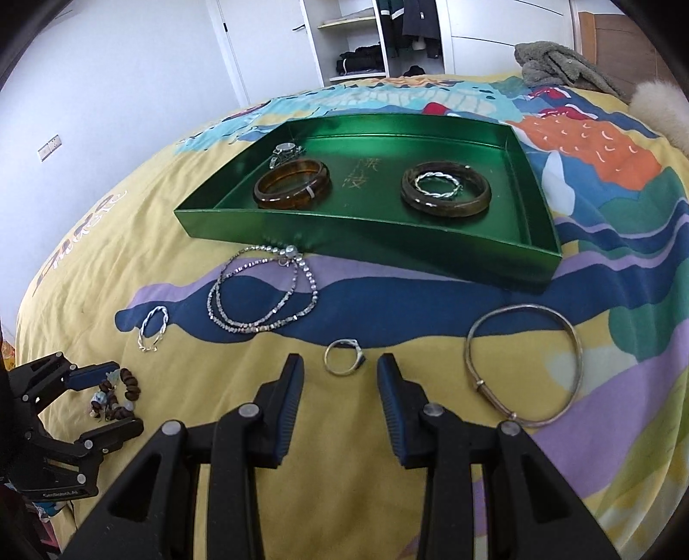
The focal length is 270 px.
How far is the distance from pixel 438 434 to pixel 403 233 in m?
0.102

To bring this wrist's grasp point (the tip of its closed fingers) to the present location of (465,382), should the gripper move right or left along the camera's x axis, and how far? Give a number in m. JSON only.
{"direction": "right", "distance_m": 0.057}

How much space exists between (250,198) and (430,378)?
9.15 inches

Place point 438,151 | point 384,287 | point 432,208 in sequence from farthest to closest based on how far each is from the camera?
point 438,151 > point 432,208 > point 384,287

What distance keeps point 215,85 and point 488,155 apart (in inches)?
100.10

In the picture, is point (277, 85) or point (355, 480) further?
point (277, 85)

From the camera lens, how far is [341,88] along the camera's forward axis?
0.626 metres

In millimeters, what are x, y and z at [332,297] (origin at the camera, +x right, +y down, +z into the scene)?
(-5, 4, 153)

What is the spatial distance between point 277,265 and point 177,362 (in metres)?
0.095

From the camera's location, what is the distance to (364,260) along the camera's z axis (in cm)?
16.4

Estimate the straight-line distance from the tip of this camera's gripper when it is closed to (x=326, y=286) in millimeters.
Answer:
50

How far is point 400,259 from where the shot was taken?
0.152 metres

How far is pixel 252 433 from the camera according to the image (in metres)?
0.069

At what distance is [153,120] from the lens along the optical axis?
1.283 m

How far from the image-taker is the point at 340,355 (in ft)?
0.426

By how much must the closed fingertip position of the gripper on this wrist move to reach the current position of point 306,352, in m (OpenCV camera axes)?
(-0.019, -0.004, 0.005)

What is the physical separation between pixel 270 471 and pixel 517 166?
29.4 centimetres

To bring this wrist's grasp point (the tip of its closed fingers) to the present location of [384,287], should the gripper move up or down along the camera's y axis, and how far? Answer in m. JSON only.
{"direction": "up", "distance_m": 0.038}

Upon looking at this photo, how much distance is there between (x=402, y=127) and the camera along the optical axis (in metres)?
0.274

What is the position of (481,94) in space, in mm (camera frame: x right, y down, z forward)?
(329, -458, 428)

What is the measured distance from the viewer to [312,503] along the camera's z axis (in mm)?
84

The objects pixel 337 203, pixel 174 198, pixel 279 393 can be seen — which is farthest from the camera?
pixel 174 198

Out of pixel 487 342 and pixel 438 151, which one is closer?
pixel 487 342

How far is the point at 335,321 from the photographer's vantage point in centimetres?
14.3

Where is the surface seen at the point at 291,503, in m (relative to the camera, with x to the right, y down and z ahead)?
(-0.022, 0.092, 0.085)

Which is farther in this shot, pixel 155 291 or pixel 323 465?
pixel 155 291

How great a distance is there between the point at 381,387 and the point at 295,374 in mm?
36
